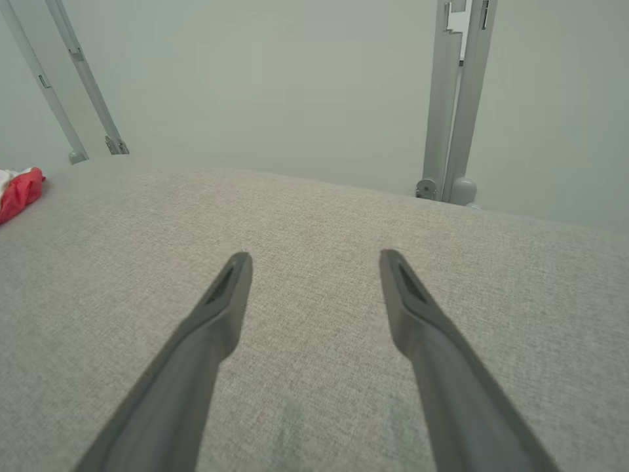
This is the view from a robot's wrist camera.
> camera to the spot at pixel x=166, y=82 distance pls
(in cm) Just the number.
79.0
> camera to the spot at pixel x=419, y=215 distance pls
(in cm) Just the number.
28.3
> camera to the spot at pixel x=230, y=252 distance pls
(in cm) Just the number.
25.4
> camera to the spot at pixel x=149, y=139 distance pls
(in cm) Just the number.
96.1
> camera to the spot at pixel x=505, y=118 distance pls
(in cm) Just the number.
49.4
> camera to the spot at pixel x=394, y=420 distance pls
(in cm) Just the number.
14.3
